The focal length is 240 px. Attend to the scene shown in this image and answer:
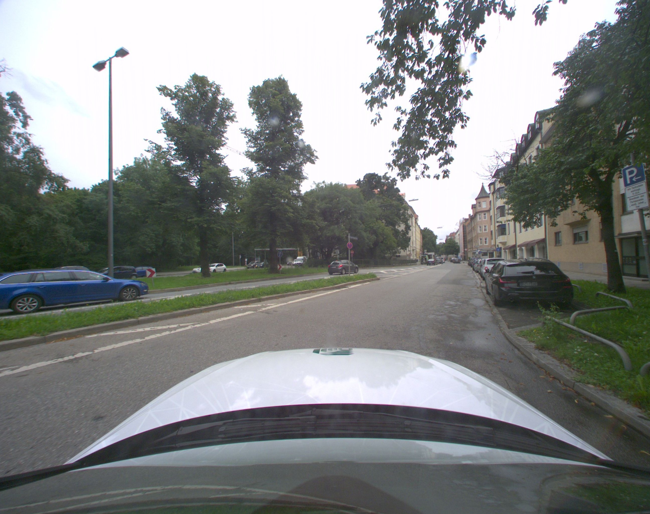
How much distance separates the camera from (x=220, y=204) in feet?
70.3

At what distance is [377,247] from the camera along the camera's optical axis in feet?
171

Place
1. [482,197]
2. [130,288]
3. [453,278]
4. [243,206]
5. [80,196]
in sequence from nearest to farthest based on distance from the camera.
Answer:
[130,288] → [453,278] → [243,206] → [80,196] → [482,197]

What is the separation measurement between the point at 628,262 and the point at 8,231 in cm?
5312

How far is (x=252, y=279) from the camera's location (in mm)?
19621

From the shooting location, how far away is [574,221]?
1849 centimetres

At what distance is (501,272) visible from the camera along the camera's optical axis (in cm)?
757

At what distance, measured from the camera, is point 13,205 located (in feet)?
87.9

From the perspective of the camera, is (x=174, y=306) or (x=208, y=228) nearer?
(x=174, y=306)

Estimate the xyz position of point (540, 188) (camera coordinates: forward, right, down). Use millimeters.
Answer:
(8088, 6999, -2197)

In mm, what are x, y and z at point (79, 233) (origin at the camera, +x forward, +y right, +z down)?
(34932, -35913, -3187)

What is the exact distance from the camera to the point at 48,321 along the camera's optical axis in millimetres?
5096

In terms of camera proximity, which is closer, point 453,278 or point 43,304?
point 43,304

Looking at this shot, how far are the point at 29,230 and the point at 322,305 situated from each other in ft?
128

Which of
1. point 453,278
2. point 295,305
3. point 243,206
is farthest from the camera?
point 243,206

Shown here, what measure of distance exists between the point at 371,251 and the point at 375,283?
120 ft

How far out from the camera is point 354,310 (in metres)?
7.06

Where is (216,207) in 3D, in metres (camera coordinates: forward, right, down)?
(22.38, -10.44, -4.32)

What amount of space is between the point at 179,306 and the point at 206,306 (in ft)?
2.19

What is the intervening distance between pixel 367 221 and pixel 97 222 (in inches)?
1734

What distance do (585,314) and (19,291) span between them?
15.5 meters

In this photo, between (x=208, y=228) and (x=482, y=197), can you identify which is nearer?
(x=208, y=228)

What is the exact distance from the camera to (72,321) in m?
5.27
